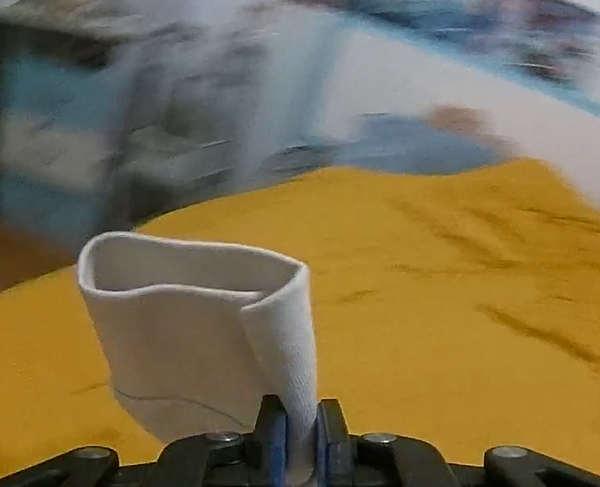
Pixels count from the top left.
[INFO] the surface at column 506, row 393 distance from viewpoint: 0.8 m
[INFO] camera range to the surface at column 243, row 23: 2.0 m
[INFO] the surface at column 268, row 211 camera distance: 1.0 m
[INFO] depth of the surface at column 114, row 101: 1.8 m
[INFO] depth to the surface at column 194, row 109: 1.9 m
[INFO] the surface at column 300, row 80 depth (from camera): 2.0 m
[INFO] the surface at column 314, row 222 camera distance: 1.0 m
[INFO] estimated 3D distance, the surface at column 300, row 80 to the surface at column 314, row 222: 1.1 m
